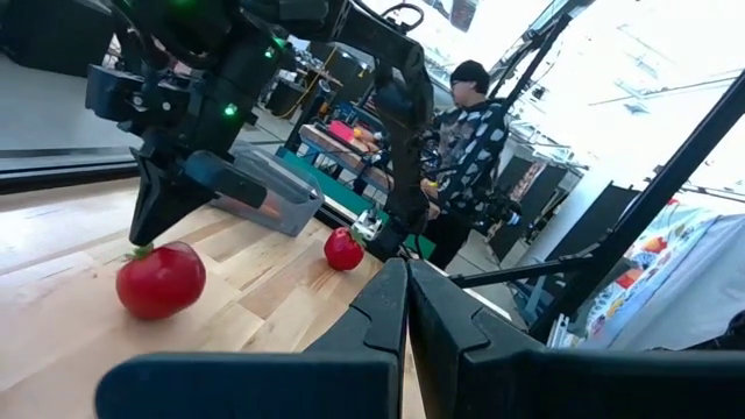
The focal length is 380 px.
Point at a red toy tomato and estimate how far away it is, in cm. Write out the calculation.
Pixel: (161, 278)
Endpoints: (143, 248), (177, 311)
Span in the image = √((177 − 143)² + (311 − 248)²) = 72 px
Actual span ≈ 6.1 cm
Distance = focal length × actual span ÷ span in the image = 380 × 6.1 ÷ 72 = 32.2 cm
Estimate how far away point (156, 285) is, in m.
0.307
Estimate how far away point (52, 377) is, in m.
0.250
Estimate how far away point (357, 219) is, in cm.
86.3
